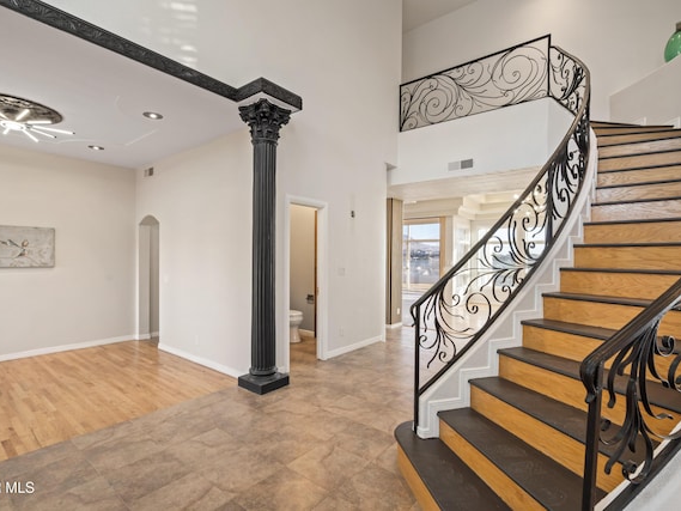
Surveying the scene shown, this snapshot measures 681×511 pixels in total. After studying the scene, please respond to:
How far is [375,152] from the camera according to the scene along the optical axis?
579 cm

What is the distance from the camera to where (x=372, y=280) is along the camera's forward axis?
5805 mm

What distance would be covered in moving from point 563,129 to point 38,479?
6774mm

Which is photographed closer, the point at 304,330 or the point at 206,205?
the point at 206,205

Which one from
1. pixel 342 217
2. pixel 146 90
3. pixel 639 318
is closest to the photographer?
pixel 639 318

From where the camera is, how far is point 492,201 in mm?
10584

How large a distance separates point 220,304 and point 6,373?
9.02 feet

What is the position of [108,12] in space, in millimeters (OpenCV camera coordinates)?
(-1871, -1956, 2774)

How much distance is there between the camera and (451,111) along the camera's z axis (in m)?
6.73

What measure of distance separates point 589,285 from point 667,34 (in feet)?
19.0

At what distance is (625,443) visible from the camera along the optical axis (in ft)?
3.92

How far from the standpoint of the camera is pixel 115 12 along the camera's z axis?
2.82m

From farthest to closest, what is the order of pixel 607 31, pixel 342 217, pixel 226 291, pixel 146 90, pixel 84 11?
1. pixel 607 31
2. pixel 342 217
3. pixel 226 291
4. pixel 146 90
5. pixel 84 11

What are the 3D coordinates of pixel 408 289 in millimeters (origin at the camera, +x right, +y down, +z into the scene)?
(2379, 1174, 12276)

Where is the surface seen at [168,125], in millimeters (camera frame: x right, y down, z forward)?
(-1982, -1498, 3970)

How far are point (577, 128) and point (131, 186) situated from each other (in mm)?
6496

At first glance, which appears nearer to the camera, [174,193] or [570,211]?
[570,211]

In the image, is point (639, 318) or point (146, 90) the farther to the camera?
point (146, 90)

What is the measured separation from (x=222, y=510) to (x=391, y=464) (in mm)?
1135

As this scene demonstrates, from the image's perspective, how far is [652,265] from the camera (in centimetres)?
255

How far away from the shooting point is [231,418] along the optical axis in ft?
10.2

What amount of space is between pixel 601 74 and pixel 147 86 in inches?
281

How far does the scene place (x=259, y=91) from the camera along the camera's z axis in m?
3.31
